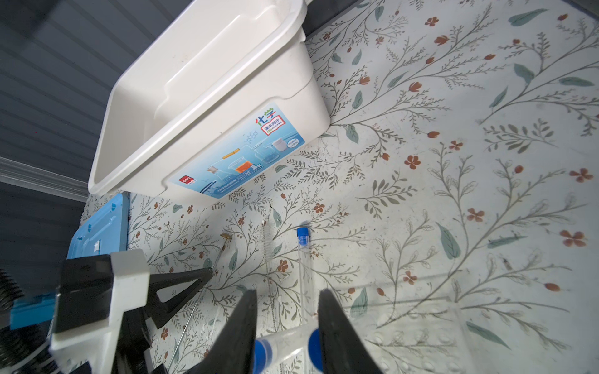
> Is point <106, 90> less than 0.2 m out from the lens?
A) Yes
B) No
B
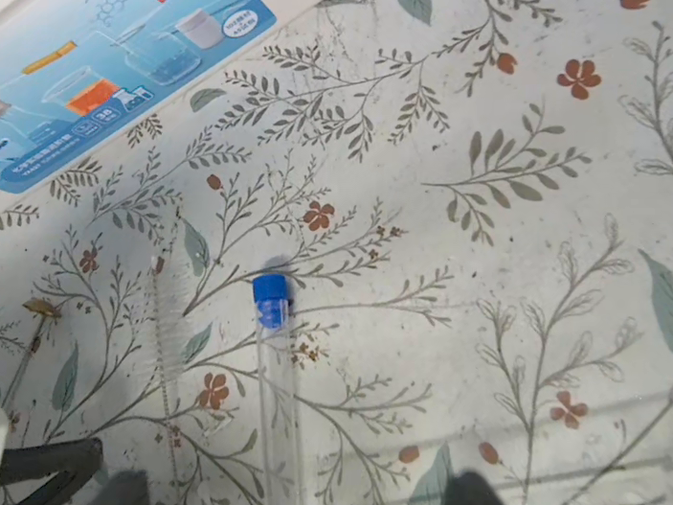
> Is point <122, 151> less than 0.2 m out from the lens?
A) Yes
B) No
B
